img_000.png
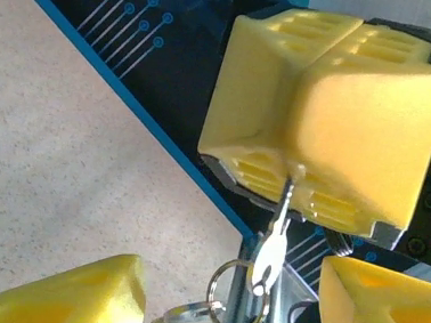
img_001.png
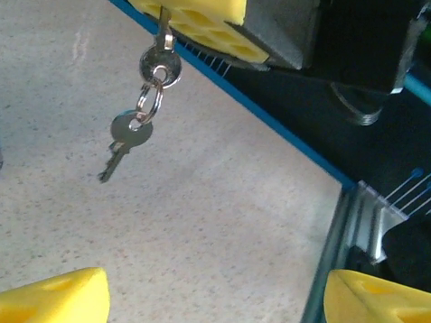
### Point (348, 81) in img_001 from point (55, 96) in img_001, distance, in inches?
16.7 inches

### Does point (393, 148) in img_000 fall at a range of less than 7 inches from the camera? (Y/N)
Y

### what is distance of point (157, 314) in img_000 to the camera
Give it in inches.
18.5 inches

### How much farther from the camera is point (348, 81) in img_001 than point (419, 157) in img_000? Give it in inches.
1.5 inches

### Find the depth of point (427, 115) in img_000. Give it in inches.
3.3 inches

